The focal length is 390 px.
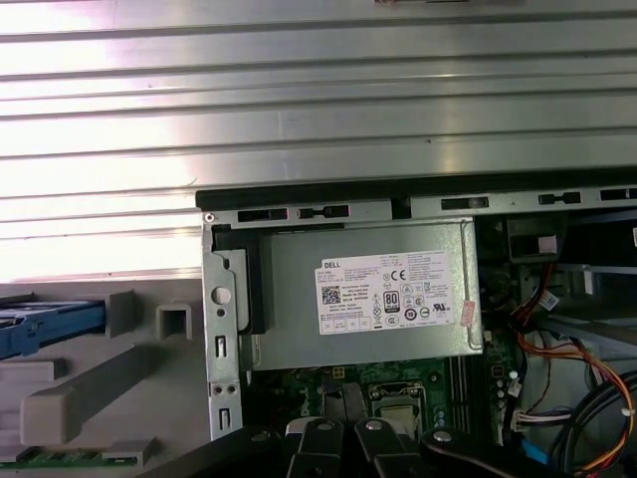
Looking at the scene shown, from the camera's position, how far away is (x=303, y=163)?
385mm

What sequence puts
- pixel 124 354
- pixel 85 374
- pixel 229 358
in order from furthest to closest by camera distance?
pixel 124 354 → pixel 85 374 → pixel 229 358

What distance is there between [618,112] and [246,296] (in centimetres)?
42.3

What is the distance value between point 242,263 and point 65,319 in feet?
0.543

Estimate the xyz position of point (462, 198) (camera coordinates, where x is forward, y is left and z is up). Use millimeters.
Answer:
(216, -79, 25)

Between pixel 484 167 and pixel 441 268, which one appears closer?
pixel 441 268

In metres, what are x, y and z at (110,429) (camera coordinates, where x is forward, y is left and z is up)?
(0.364, 0.194, -0.174)

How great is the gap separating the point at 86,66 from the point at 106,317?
248 mm

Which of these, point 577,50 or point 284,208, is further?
point 577,50

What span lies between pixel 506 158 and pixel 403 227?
0.231 m

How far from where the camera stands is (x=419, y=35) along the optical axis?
392mm

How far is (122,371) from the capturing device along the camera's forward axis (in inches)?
12.59

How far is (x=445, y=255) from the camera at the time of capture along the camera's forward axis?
0.224m

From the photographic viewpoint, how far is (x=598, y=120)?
395mm

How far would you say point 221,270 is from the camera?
207 mm

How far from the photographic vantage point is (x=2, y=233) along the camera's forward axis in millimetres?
377

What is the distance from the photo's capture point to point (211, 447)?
9.8cm

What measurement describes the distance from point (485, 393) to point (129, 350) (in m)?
0.324

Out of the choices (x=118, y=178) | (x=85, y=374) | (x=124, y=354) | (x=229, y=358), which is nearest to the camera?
(x=229, y=358)

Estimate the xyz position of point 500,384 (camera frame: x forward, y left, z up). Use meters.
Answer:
(0.350, -0.162, -0.126)

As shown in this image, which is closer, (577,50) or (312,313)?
(312,313)

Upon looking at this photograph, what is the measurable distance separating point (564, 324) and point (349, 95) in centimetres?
28.1

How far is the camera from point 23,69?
1.253 feet
